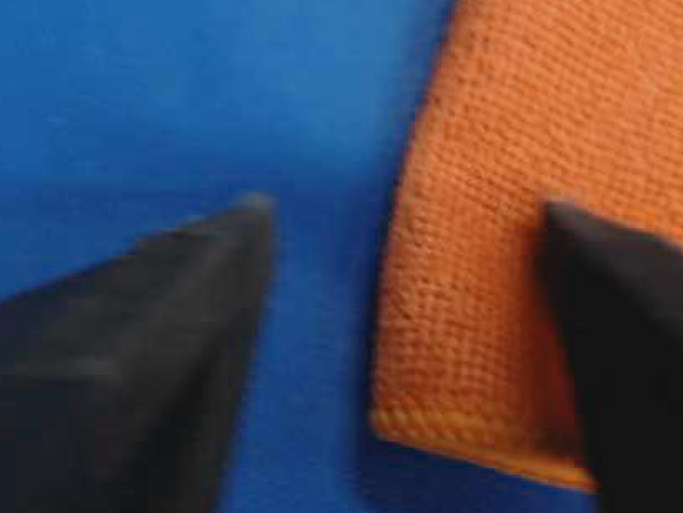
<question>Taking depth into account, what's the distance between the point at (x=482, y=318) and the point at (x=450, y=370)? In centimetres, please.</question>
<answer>1.2 cm</answer>
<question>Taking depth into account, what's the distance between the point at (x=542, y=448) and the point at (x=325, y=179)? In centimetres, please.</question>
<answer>5.3 cm</answer>
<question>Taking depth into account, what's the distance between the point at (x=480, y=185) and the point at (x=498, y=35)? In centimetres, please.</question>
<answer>2.3 cm</answer>
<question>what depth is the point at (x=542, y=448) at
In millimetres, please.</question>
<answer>164 mm</answer>
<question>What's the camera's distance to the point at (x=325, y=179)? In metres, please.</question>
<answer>0.158 m</answer>
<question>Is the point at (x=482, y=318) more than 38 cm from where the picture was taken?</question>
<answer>nope</answer>
